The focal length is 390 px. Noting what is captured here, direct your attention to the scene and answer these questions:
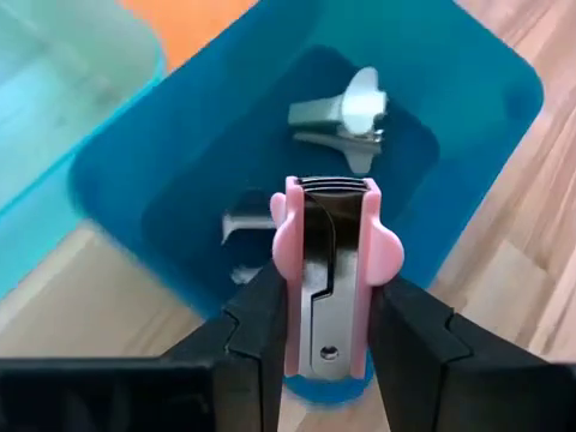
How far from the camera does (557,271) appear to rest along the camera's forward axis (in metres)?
0.241

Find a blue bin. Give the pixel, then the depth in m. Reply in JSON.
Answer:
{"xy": [203, 156], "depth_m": 0.207}

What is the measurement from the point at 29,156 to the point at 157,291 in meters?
0.093

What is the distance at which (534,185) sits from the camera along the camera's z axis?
0.255 m

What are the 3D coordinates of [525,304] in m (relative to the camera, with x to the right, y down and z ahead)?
(0.142, 0.053, 0.230)

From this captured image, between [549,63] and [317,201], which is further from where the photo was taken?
[549,63]

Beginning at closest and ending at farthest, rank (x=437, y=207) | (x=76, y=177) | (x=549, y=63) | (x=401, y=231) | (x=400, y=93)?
(x=76, y=177) → (x=437, y=207) → (x=401, y=231) → (x=400, y=93) → (x=549, y=63)

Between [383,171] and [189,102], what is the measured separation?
0.121 meters

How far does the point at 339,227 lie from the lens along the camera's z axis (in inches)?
3.39

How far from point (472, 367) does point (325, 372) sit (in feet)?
0.154

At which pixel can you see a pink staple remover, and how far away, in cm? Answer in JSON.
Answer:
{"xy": [330, 264], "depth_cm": 8.9}

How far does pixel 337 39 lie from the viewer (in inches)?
9.30

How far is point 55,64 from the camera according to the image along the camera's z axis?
0.680ft

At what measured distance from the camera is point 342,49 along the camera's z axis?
24.1 cm

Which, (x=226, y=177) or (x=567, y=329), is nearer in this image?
(x=226, y=177)

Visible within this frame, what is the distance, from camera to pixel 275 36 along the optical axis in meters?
0.191

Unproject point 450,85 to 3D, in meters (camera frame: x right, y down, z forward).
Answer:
(0.091, -0.073, 0.218)

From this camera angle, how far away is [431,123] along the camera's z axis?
24.3cm

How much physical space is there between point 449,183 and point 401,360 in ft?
0.513
